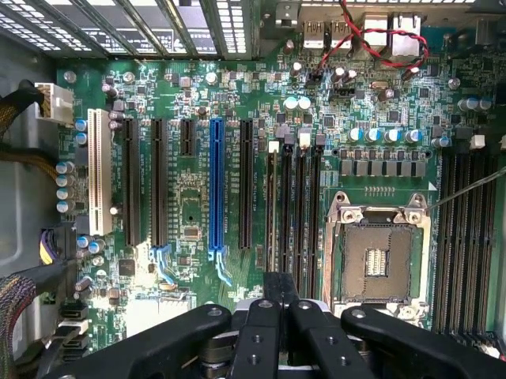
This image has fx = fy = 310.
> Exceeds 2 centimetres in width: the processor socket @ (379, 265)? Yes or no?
Yes.
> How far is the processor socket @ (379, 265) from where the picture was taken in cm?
About 22.4 centimetres.
